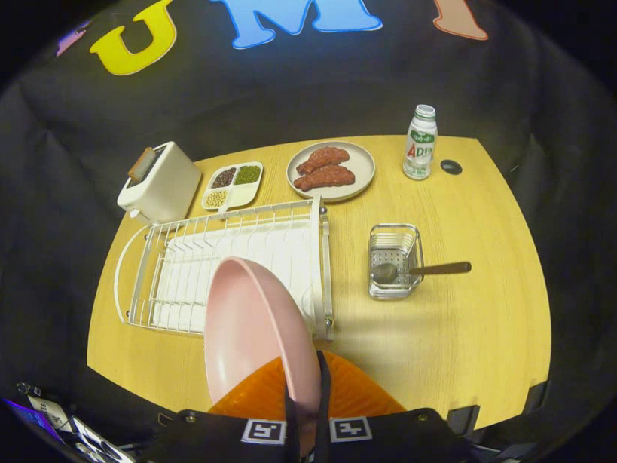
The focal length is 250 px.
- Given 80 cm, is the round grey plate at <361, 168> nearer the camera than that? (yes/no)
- Yes.
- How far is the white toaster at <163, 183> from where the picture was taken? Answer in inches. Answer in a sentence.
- In camera coordinates, the white toaster at <163, 183> has a depth of 19.8 in.
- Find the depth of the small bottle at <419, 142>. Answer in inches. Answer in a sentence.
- From where the picture was taken, the small bottle at <419, 142> is about 16.0 in away.
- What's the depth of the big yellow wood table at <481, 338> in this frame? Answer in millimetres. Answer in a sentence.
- The big yellow wood table at <481, 338> is at a depth of 284 mm.
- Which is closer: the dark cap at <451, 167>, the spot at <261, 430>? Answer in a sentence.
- Comparing the dark cap at <451, 167> with the spot at <261, 430>, the nearer to the camera is the spot at <261, 430>.
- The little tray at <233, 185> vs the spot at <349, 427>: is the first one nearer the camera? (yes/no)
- No.
